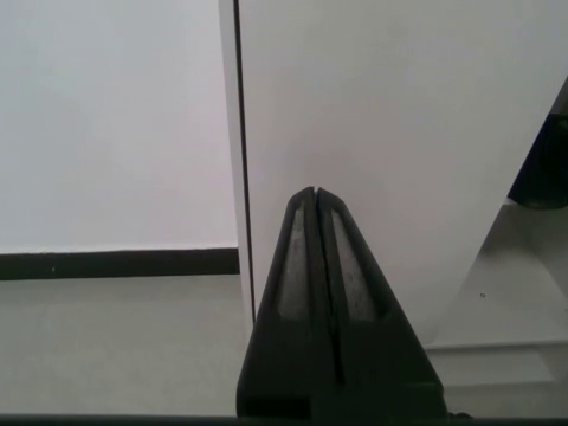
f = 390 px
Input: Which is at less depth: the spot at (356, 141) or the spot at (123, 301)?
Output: the spot at (356, 141)
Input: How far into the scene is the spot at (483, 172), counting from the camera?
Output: about 0.310 metres
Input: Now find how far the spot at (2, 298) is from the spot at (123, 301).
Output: about 0.217 metres
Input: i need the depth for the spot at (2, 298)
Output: about 0.680 metres
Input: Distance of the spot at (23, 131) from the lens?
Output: about 0.532 metres
